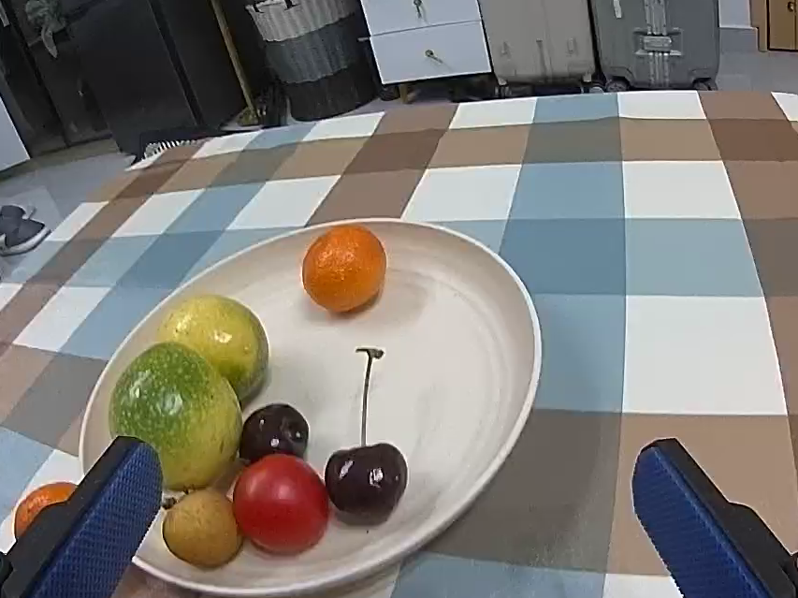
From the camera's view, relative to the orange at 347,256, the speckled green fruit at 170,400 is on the left.
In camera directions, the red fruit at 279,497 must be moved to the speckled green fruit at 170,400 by 3.7cm to the left, 2.9cm up and 0.6cm forward.
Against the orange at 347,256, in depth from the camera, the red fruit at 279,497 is closer.
